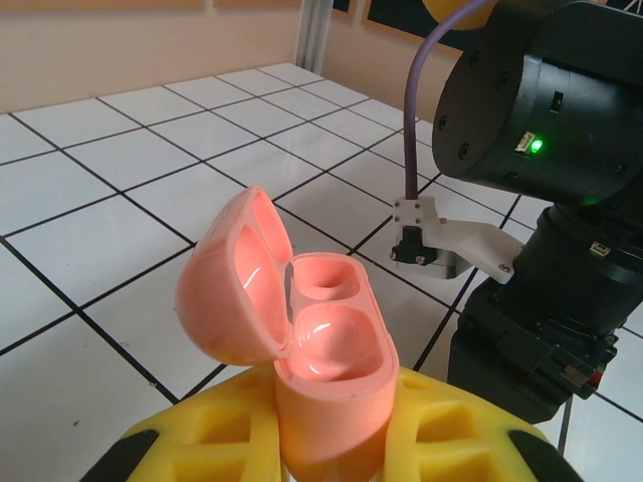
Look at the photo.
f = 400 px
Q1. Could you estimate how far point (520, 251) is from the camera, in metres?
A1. Around 0.230 m.

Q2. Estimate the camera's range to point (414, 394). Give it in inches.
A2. Approximately 2.8 in.

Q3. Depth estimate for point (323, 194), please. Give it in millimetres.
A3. The depth is 432 mm.

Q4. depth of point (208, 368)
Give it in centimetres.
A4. Around 25.0 cm.

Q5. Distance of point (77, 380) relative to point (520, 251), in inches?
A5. Close to 10.6 in.

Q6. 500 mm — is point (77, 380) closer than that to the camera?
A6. yes

